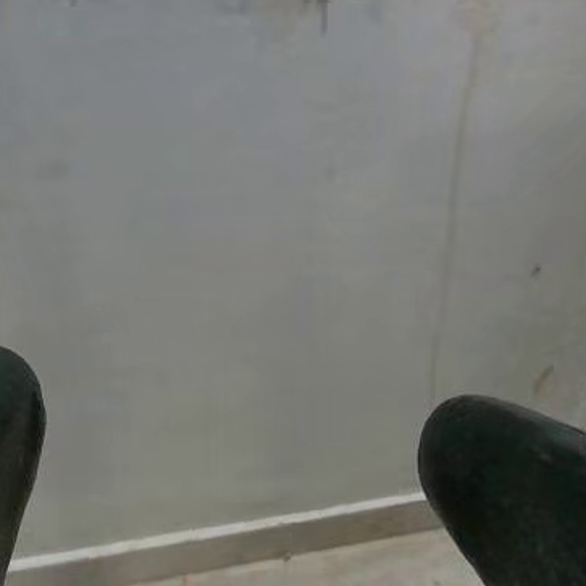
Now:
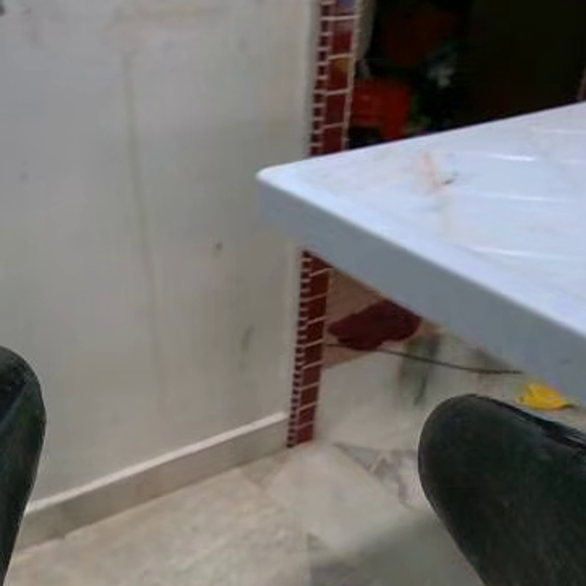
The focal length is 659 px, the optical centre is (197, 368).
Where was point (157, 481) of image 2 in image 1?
[400, 520]
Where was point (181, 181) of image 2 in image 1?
[509, 189]
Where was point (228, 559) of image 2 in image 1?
out of view
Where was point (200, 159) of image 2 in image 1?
[539, 164]
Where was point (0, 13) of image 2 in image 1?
out of view
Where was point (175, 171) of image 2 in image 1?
[504, 177]
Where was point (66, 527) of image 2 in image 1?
[295, 549]
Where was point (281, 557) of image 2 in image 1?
out of view
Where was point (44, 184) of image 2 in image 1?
[350, 183]
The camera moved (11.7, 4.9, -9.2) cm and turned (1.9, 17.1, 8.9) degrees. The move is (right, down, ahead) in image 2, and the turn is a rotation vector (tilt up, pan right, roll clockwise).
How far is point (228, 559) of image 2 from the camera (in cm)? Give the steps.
In image 1: out of view, so can't triangulate
Depth by eye ≈ 112.2 cm
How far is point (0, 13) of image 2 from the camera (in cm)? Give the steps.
In image 1: out of view, so can't triangulate
Depth by eye ≈ 76.8 cm
